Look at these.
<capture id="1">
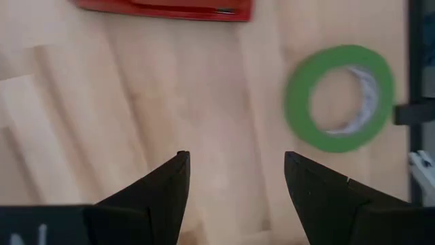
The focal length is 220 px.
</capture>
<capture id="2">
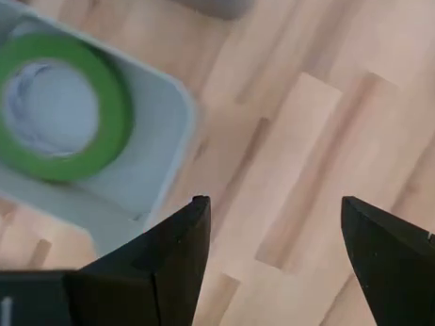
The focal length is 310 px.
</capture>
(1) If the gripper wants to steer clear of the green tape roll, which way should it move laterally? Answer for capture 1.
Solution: Left.
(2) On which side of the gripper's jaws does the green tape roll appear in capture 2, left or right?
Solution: Left.
